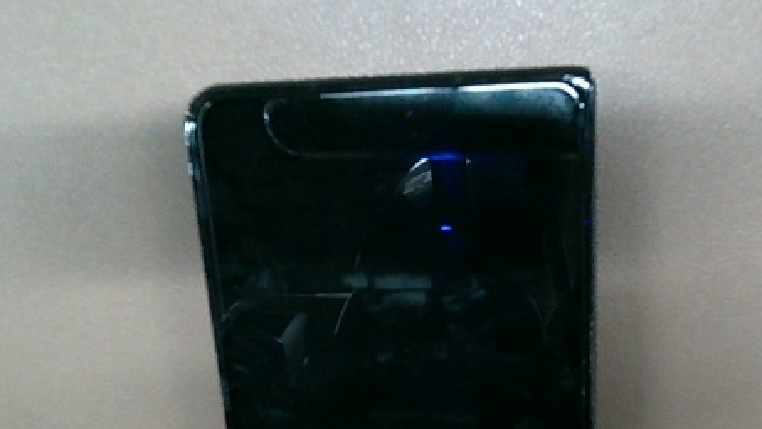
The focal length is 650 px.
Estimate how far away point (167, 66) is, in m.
0.118
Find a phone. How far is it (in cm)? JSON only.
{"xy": [396, 226], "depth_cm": 11.1}
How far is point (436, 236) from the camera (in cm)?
11.1
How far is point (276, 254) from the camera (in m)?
0.113
